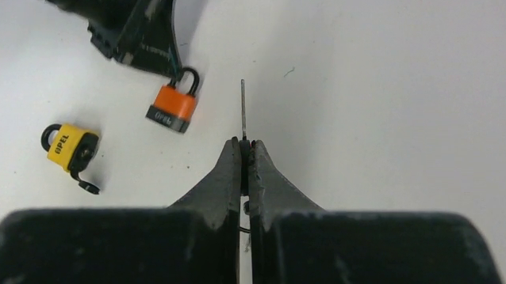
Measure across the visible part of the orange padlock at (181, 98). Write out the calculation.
Physical size ~ 4.1 cm
Endpoints: (161, 89), (195, 105)
Size in pixels = sqrt((195 - 161)**2 + (105 - 89)**2) = 38 px
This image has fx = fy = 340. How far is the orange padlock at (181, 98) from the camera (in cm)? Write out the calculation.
Depth = focal length * physical size / size in pixels = 340 * 4.1 / 38 = 36.7 cm
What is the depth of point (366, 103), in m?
0.379
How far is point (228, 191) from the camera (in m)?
0.088
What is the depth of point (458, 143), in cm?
35.6
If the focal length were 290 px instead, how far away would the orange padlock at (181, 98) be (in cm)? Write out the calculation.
Depth = focal length * physical size / size in pixels = 290 * 4.1 / 38 = 31.3 cm
